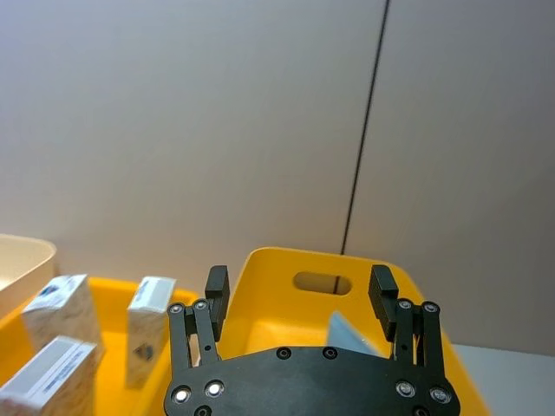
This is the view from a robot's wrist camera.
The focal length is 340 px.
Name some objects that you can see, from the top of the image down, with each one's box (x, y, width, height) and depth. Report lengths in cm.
- beige plastic bin: [0, 234, 56, 84]; 48.0 cm
- yellow plastic bin: [219, 248, 271, 168]; 47.8 cm
- small cardboard box: [23, 275, 81, 89]; 31.4 cm
- small cardboard box: [126, 276, 49, 111]; 32.3 cm
- yellow plastic bin: [0, 277, 198, 139]; 41.4 cm
- small cardboard box: [0, 336, 95, 80]; 23.9 cm

